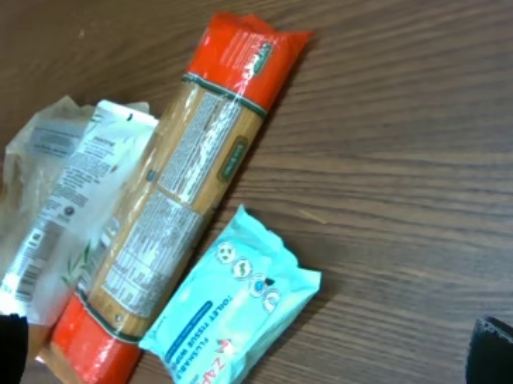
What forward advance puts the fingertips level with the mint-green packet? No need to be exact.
6 inches
